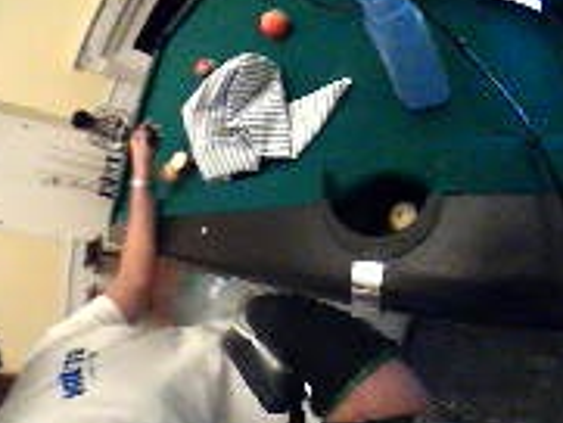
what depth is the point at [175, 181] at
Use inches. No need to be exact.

I'd say 24 in.

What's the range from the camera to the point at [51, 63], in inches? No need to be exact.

78 in.

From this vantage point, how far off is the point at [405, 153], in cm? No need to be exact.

26 cm or so.

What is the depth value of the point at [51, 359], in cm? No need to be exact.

I'd say 24 cm.

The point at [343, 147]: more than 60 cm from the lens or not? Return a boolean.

False

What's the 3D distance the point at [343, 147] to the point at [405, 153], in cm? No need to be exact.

It comes to 8 cm.

